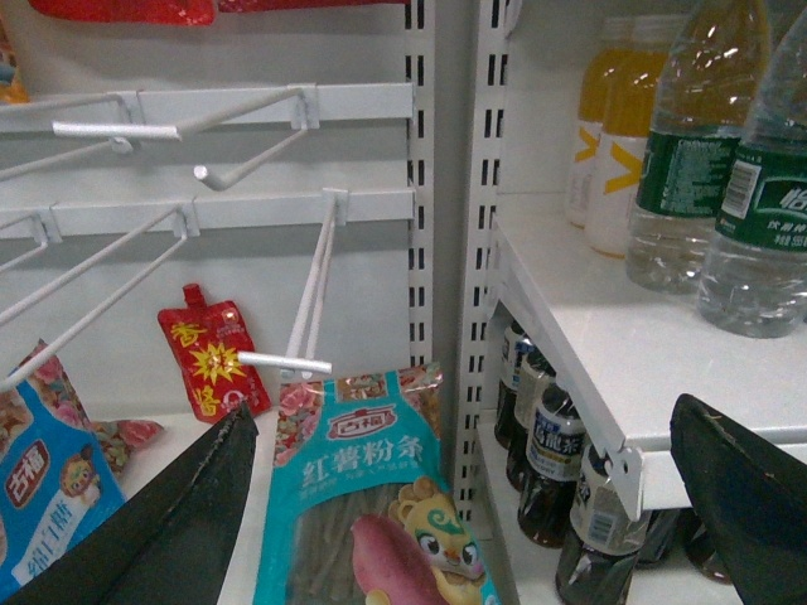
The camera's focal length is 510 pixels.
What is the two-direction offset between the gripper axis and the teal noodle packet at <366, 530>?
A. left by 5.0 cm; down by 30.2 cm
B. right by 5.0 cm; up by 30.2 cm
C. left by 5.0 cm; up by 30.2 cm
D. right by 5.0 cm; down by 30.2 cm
A
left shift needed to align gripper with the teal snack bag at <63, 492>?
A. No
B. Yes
B
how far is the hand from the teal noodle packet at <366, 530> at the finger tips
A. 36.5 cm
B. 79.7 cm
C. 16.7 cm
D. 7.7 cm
A
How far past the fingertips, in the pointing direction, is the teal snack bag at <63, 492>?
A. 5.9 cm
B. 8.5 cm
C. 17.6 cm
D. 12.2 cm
C
